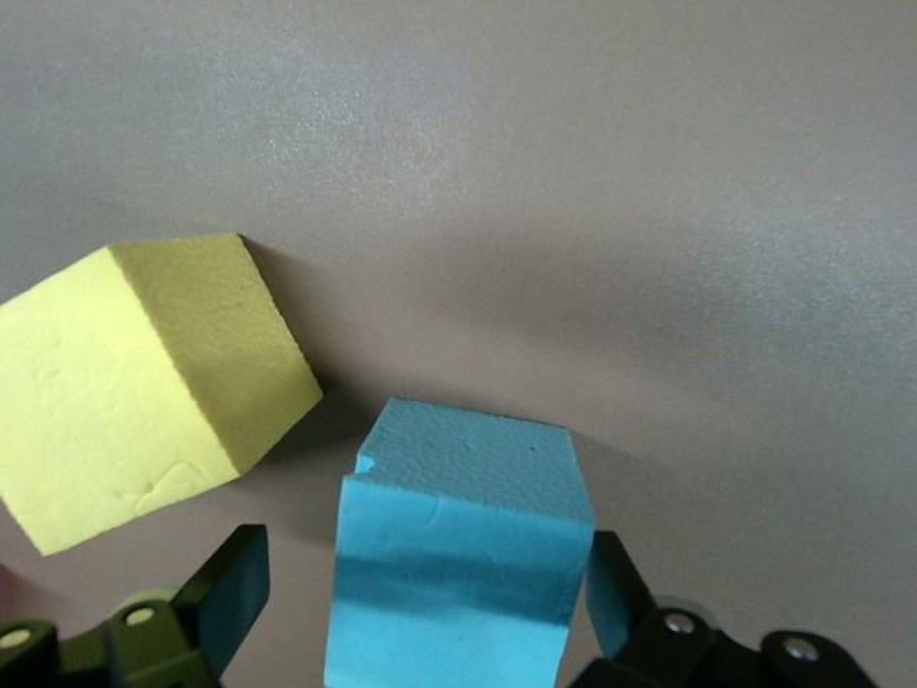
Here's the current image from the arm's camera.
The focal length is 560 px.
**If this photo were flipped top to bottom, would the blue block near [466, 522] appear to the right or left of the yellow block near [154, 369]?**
Right.

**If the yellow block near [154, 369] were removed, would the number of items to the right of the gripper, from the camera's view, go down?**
No.

